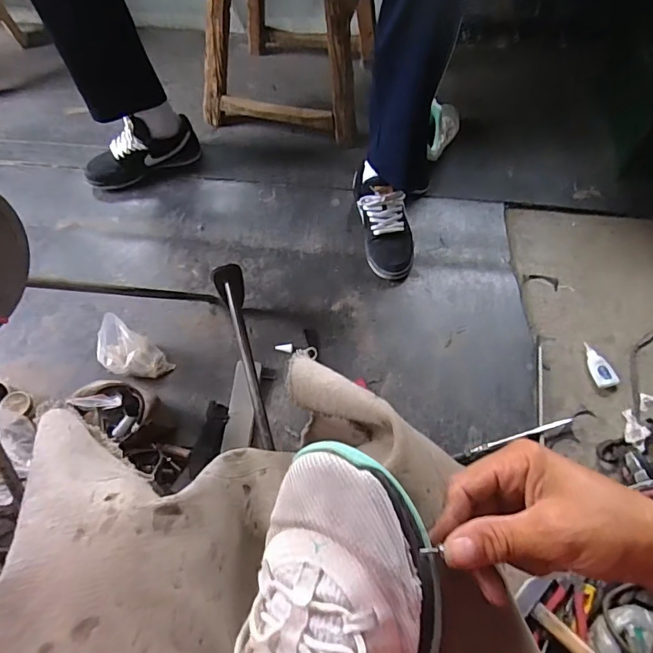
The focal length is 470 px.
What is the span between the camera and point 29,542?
30.7 cm

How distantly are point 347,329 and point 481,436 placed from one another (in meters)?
0.295

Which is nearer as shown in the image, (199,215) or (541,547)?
(541,547)

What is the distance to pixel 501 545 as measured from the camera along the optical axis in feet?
0.855

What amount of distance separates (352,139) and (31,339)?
77.1 cm

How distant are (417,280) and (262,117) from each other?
1.709 feet

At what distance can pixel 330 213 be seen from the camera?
0.987 m

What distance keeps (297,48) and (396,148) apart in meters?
0.583

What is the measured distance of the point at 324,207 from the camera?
39.16 inches

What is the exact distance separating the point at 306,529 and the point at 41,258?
0.919 m

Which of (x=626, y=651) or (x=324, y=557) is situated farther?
(x=626, y=651)

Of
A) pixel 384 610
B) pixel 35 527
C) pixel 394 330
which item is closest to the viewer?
pixel 384 610

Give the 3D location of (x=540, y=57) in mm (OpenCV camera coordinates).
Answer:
(500, -630, 1097)

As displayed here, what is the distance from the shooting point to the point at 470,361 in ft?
2.761

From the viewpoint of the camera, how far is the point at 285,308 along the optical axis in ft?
2.922

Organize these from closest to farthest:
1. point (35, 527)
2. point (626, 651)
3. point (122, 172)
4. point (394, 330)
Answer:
point (35, 527), point (626, 651), point (394, 330), point (122, 172)

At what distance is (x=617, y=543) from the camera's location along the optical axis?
24.7 centimetres

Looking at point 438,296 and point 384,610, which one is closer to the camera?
point 384,610

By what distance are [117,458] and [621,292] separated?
88.9 centimetres

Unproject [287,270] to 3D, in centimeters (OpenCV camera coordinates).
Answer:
(-7.7, -11.2, 92.9)

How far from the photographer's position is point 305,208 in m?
0.992

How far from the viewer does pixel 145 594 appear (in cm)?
30.3

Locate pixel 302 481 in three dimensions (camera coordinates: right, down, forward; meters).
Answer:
(-0.014, 0.090, 0.273)
